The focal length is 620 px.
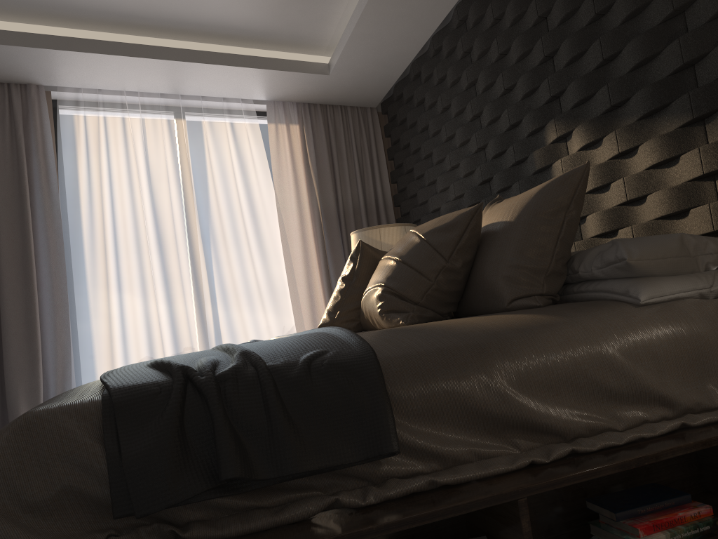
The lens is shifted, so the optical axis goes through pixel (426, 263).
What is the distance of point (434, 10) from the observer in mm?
3793

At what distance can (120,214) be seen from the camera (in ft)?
13.8

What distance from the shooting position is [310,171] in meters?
4.90

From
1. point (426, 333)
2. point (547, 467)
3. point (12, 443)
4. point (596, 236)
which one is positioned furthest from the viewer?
point (596, 236)

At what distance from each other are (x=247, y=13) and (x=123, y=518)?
3.43m

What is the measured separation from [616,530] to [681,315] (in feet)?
2.04

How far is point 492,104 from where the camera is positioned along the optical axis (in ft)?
11.3

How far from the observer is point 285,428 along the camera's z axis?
1.26 meters

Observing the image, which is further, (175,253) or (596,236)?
(175,253)

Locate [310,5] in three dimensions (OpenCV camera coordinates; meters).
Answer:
(-0.73, -1.62, 3.87)

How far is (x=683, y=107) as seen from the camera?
2.19m

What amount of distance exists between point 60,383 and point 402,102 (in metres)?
3.07

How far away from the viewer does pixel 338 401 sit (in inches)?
52.3

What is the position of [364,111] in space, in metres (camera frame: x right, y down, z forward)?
(-0.54, -1.31, 5.30)

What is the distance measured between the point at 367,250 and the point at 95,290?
97.9 inches

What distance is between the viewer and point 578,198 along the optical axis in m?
2.12

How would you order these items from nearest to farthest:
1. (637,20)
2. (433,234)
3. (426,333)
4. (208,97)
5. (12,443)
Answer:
(12,443) → (426,333) → (433,234) → (637,20) → (208,97)

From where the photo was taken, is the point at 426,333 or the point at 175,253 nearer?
the point at 426,333

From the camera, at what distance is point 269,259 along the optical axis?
15.4 ft

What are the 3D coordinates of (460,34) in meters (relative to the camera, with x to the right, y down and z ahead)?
(0.21, -1.41, 3.80)

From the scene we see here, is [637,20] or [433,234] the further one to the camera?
[637,20]

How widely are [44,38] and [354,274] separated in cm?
260

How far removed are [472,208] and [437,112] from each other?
7.29 ft
